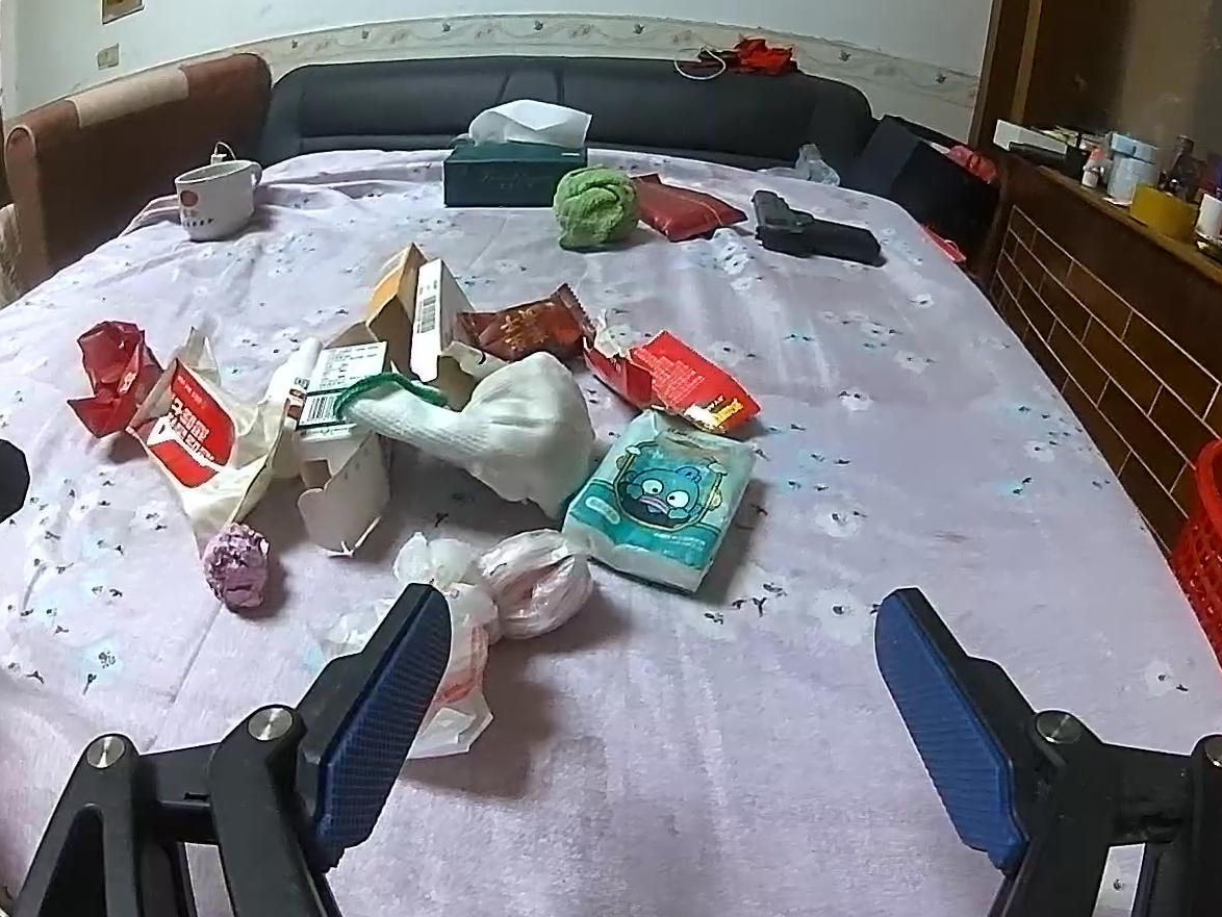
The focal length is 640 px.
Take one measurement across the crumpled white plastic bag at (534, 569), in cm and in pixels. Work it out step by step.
Real size ~ 3.3 cm
Edge pixels: (524, 533), (553, 630)
Size in the image = sqrt((553 - 524)**2 + (630 - 533)**2) = 101 px
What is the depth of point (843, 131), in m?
1.47
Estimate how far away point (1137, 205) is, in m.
0.68
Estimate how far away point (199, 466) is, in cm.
21.3
